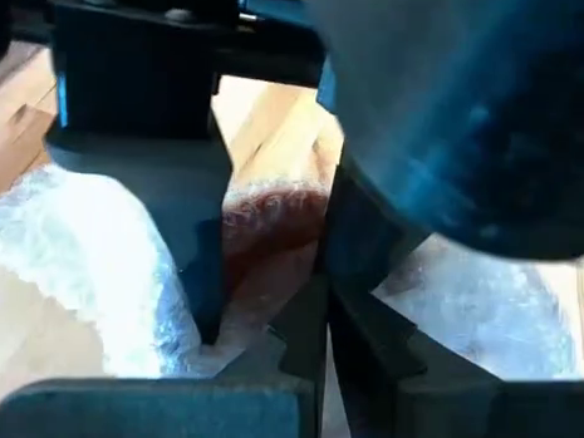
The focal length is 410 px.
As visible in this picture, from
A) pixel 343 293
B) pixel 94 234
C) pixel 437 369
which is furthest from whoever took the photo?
pixel 94 234

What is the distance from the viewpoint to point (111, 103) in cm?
6.6

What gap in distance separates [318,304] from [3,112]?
0.258 m

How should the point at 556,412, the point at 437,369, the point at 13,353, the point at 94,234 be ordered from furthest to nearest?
the point at 13,353 → the point at 94,234 → the point at 437,369 → the point at 556,412

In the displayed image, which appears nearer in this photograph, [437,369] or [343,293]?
[437,369]

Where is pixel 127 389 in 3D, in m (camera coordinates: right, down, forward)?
(-0.014, 0.015, 0.034)

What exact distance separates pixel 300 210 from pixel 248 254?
21 millimetres

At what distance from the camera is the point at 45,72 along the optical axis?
266mm

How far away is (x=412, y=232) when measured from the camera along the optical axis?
0.099 meters

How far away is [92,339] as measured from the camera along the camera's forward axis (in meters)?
0.198

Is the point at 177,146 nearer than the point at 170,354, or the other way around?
the point at 177,146

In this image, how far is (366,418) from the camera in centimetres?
7.3

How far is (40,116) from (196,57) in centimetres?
23.5

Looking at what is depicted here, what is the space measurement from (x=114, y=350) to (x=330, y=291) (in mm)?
61

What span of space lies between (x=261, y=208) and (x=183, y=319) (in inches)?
1.48

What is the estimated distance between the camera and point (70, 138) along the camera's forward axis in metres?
0.067

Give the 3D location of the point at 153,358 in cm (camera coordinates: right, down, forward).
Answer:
(-3.6, 3.6, 10.4)

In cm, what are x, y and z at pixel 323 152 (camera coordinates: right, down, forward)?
(2.1, -4.5, 27.5)

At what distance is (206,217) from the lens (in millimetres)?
85

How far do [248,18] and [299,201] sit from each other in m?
0.058

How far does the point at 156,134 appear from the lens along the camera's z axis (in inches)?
2.80

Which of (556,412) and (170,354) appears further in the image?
(170,354)

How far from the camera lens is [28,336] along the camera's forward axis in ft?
0.636
